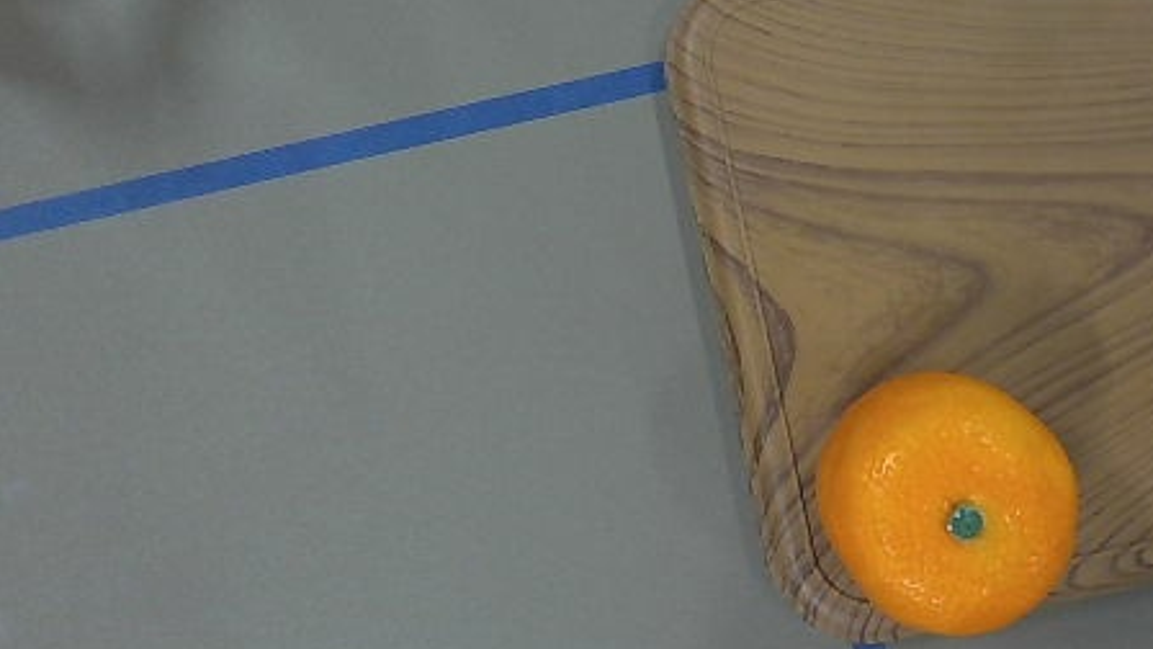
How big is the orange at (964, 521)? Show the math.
Real size: about 7.2 cm
Endpoints: (876, 389), (1026, 614)
Size in pixels = sqrt((1026 - 876)^2 + (614 - 389)^2) = 270 px
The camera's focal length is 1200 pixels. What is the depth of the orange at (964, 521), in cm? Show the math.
Distance from the camera = focal length * real size / size in pixels = 1200 * 7.2 / 270 = 32.0 cm
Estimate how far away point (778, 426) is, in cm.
37.4
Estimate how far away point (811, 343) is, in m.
0.377
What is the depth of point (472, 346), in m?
0.386
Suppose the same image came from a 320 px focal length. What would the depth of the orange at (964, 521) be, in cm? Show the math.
Distance from the camera = focal length * real size / size in pixels = 320 * 7.2 / 270 = 8.5 cm
